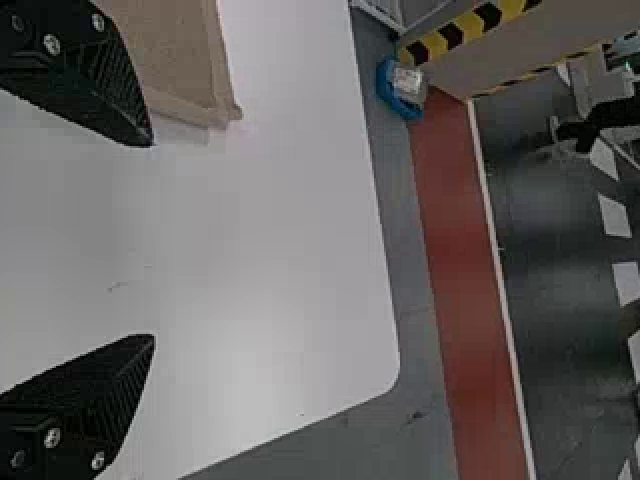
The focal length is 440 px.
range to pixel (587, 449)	11.3 ft
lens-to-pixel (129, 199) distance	1.0 ft
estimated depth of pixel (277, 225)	1.3 ft
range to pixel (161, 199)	1.1 ft
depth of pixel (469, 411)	7.3 ft
